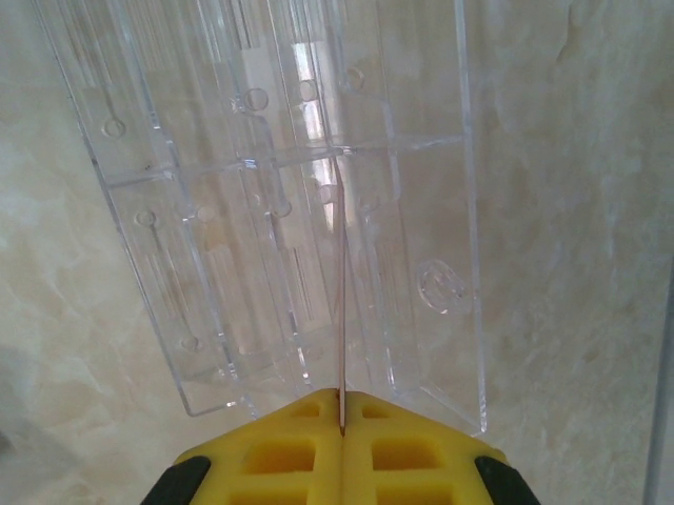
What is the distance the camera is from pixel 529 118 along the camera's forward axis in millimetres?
231

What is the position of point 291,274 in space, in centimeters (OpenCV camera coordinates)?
(-2.3, 0.8, 20.5)

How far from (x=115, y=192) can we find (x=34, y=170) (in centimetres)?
2.8

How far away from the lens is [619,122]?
0.258 m

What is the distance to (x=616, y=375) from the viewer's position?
33.6cm

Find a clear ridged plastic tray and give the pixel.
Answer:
[263,210]

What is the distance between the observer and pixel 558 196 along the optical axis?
0.256m

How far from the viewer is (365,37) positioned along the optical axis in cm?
18.6

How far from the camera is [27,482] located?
0.610ft

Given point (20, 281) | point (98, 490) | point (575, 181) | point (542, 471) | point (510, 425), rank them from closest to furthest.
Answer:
point (20, 281) < point (98, 490) < point (575, 181) < point (510, 425) < point (542, 471)

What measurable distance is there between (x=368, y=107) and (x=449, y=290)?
0.377 feet

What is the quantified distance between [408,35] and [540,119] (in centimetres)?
9.6

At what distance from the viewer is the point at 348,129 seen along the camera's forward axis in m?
0.195

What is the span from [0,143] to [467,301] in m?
0.236

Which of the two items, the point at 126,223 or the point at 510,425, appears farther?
the point at 510,425

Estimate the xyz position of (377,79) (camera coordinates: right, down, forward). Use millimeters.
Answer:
(19, -83, 193)

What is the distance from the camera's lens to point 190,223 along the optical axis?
180 millimetres

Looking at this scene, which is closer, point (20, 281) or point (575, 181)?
point (20, 281)
